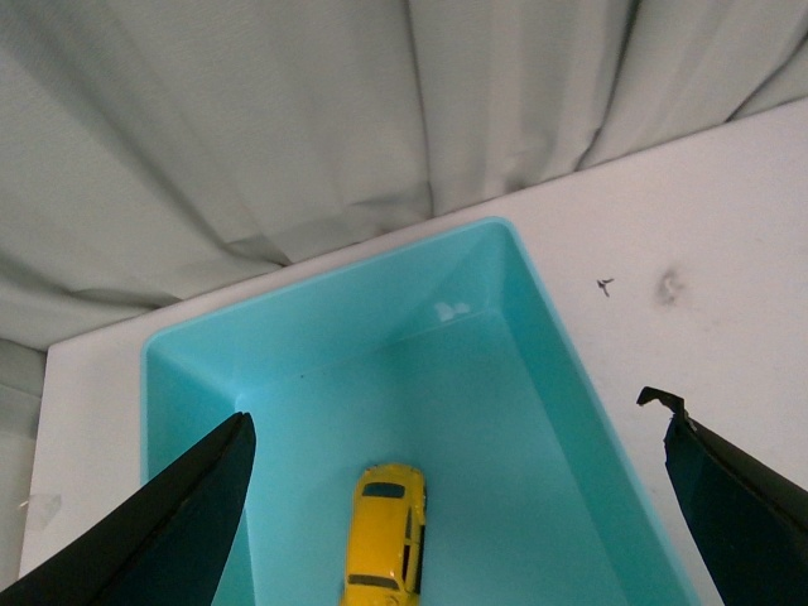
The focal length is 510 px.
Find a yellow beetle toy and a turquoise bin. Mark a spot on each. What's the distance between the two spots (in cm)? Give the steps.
Yellow beetle toy: pixel (384, 538), depth ≈ 28.9 cm
Turquoise bin: pixel (556, 342), depth ≈ 28.3 cm
Difference across the image ≈ 14.9 cm
Depth difference = 28.9 - 28.3 = 0.6 cm
Straight-line distance = √(difference across the image² + depth difference²) = √(14.9² + 0.6²) = 14.9 cm
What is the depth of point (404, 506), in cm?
30.3
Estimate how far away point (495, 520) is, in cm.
32.1
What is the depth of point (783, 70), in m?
0.39
